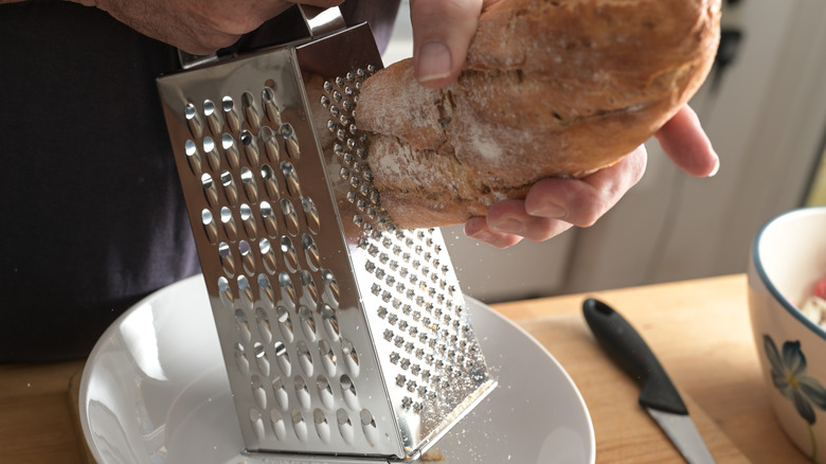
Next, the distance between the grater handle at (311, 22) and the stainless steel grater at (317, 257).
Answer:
0.104 m
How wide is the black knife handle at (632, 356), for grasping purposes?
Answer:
0.021 m
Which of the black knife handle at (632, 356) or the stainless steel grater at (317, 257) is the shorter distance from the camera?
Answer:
The stainless steel grater
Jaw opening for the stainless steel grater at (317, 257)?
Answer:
0.108 m
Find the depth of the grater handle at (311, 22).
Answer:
0.433 m
